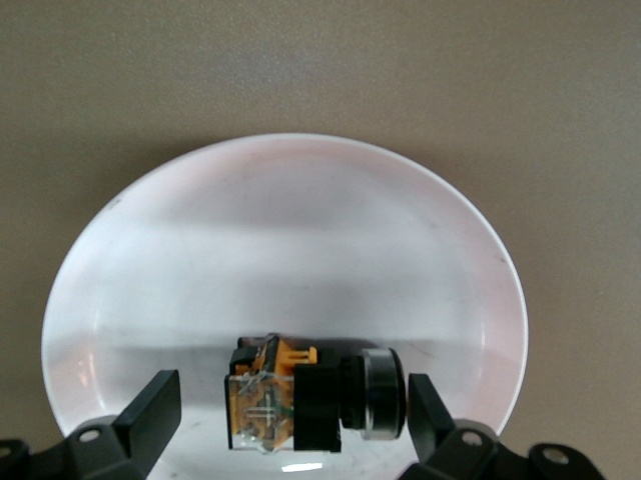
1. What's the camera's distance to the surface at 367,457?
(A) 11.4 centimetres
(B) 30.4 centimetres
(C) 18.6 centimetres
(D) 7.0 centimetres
(C) 18.6 centimetres
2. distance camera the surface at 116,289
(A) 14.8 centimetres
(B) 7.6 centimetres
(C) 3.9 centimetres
(A) 14.8 centimetres
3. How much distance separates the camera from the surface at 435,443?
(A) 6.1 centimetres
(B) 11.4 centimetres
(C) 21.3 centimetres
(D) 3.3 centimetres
(B) 11.4 centimetres
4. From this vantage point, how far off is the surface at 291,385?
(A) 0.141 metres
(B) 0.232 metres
(A) 0.141 metres
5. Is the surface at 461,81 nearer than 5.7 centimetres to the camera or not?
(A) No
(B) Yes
(A) No
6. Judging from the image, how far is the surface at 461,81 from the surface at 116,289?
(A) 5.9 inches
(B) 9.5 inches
(A) 5.9 inches
